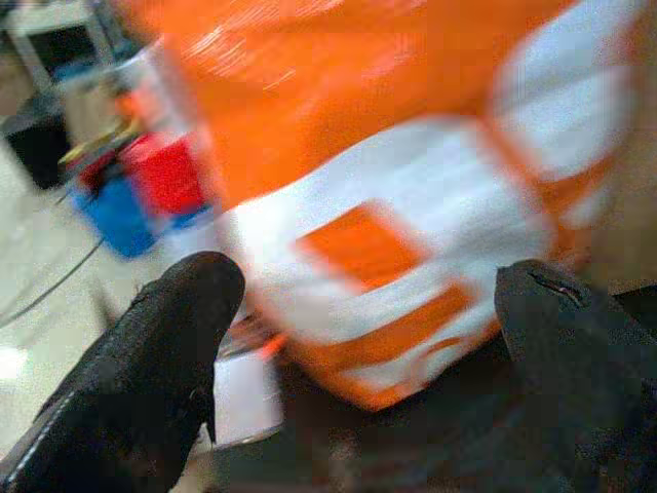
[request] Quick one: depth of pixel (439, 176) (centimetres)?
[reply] about 24.5cm
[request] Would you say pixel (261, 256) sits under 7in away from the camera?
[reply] no
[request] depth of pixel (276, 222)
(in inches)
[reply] about 9.6in
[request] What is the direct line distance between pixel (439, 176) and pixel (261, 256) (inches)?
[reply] about 4.7in
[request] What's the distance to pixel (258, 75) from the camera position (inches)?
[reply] about 8.1in
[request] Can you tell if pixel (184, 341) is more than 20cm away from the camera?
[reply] no
